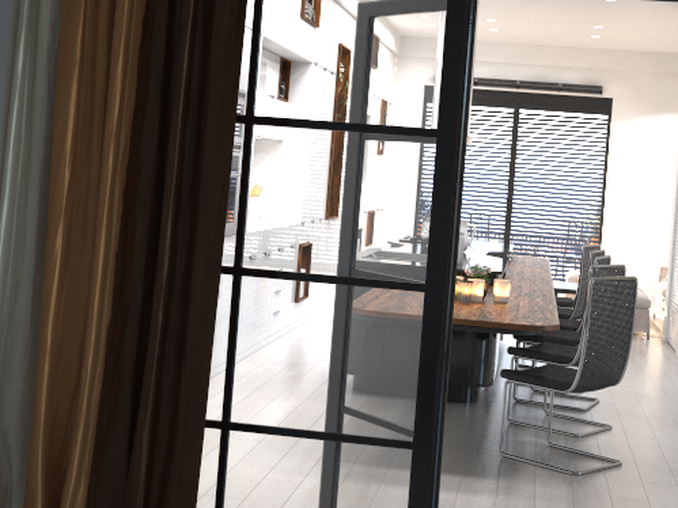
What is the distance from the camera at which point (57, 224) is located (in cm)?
383

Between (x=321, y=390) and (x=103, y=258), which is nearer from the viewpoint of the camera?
(x=103, y=258)

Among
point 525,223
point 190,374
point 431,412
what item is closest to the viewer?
point 190,374

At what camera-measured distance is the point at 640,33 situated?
1407 cm

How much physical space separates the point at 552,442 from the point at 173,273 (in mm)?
3756

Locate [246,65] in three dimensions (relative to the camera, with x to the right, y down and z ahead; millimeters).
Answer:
(-313, -637, 4055)

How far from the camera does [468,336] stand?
775cm

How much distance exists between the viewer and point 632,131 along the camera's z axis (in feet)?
52.6

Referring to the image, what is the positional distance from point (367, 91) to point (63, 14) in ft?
3.32

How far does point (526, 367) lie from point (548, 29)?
6.07 meters

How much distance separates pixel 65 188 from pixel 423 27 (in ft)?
4.16

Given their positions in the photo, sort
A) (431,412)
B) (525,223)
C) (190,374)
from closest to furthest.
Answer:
(190,374), (431,412), (525,223)

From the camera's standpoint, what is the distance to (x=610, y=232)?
16148mm

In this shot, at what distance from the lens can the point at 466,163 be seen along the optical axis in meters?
16.6

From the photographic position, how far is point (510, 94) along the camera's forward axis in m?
16.4

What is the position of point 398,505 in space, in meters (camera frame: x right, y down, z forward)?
(0.20, 0.83, 4.06)

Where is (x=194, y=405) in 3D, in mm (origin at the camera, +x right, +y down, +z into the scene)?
(-434, 455, 3703)

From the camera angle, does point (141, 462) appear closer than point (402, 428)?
Yes

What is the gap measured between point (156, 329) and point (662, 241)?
13.2m

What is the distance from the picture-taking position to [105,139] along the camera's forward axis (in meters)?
3.79

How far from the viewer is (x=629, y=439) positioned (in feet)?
23.6

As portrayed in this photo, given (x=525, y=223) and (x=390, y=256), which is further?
(x=525, y=223)

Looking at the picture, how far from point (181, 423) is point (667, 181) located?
13.3 meters
